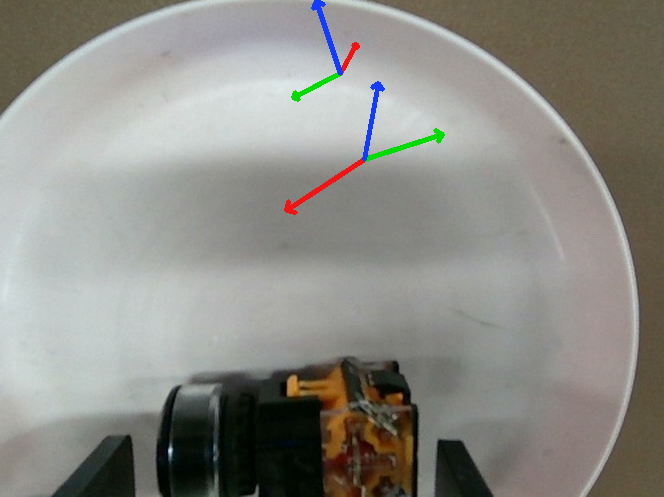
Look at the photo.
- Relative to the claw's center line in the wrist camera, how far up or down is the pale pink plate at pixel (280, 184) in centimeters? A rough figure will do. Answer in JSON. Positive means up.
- {"up_cm": 8}
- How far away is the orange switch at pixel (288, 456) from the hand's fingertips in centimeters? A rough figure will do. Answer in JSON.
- {"estimate_cm": 3}
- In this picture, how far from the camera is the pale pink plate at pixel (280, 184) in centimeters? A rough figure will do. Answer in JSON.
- {"estimate_cm": 14}
